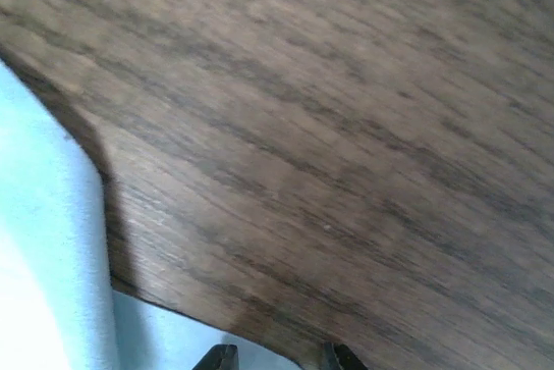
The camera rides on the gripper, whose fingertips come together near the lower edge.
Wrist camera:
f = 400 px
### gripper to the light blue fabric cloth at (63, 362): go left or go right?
Left

